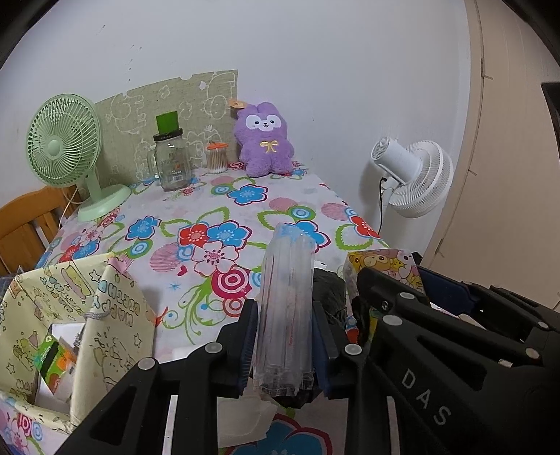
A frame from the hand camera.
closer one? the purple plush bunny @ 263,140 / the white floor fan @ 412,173 purple plush bunny
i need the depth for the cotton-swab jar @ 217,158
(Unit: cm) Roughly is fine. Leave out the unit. 55
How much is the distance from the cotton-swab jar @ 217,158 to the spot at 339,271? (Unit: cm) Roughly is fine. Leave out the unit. 43
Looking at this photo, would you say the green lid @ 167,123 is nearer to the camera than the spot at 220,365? No
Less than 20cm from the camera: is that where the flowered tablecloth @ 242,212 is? No
